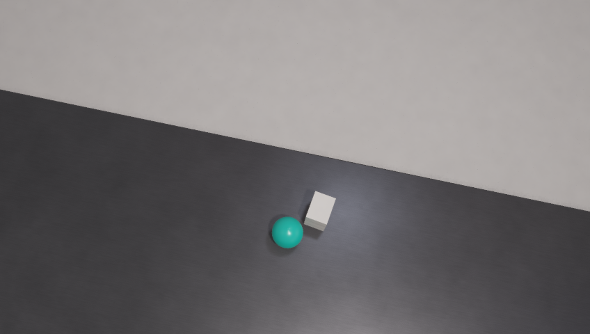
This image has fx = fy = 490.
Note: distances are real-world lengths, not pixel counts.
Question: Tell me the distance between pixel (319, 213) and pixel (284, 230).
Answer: roughly 52 mm

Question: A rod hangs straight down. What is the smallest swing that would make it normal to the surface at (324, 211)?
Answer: roughly 0 degrees

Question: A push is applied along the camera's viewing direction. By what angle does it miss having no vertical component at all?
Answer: roughly 70 degrees

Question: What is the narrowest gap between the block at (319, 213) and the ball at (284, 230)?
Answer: roughly 8 mm

